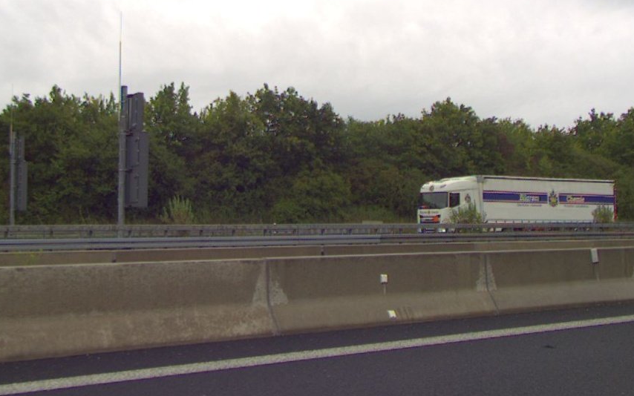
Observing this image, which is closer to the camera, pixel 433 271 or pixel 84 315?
pixel 84 315

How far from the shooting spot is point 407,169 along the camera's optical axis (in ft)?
237

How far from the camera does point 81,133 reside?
5664 cm

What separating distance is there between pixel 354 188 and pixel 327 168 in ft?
12.0

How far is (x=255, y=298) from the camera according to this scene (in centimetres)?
802

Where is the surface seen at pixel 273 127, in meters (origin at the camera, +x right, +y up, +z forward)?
(-4.04, 6.09, 65.81)

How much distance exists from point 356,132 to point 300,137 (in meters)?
8.83

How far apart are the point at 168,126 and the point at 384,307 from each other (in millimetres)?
54571

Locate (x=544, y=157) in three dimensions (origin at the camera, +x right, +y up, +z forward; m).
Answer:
(23.52, 4.09, 80.09)

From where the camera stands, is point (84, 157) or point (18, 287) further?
point (84, 157)

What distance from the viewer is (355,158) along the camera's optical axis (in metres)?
69.7

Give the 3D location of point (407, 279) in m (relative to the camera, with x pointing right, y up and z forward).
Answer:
(1.11, -0.99, 9.39)

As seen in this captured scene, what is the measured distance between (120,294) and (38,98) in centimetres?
5411

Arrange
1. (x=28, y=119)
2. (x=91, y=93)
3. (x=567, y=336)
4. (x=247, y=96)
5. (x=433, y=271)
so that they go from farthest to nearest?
1. (x=247, y=96)
2. (x=91, y=93)
3. (x=28, y=119)
4. (x=433, y=271)
5. (x=567, y=336)

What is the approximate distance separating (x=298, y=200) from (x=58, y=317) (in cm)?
5688

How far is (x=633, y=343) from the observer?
8.18 metres

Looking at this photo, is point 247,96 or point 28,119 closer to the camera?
point 28,119

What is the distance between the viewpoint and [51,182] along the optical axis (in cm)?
5493

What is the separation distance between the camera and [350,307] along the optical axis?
8.66 metres

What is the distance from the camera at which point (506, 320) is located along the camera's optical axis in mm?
9019

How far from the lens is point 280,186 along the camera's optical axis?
63.3m

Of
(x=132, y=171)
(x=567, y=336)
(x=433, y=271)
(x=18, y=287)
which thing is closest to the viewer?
(x=18, y=287)

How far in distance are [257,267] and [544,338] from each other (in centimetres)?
314
